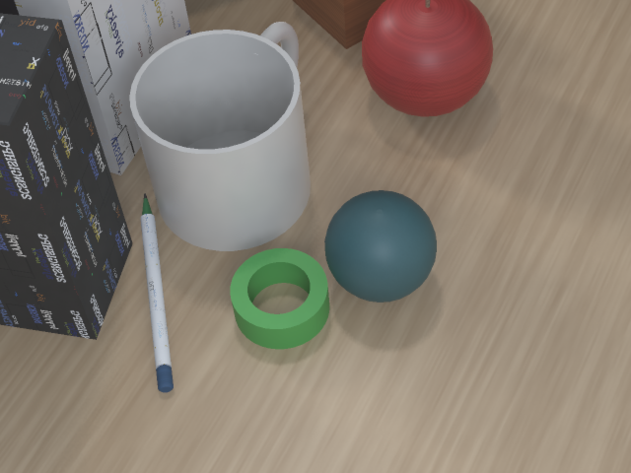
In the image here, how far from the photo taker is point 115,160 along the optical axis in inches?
25.75

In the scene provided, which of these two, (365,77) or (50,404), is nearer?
(50,404)

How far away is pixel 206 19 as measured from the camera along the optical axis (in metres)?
0.74

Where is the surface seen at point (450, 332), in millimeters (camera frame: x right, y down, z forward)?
(68, 49, 589)

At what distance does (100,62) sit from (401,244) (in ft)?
0.61

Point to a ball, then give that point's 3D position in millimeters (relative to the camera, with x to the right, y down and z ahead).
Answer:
[381,245], at (32, 5, 561)

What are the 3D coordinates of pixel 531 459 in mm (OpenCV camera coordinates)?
(101, 105, 545)

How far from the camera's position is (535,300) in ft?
1.96

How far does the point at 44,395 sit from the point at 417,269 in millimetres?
196

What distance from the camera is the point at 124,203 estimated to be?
653mm

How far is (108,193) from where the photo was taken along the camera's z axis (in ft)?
1.93

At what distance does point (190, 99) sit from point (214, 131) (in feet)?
0.11

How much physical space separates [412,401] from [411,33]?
200 millimetres

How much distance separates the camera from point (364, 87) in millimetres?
695

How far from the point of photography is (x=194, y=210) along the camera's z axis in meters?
0.60

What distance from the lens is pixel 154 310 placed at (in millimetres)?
599

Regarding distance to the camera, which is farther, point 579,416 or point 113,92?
point 113,92
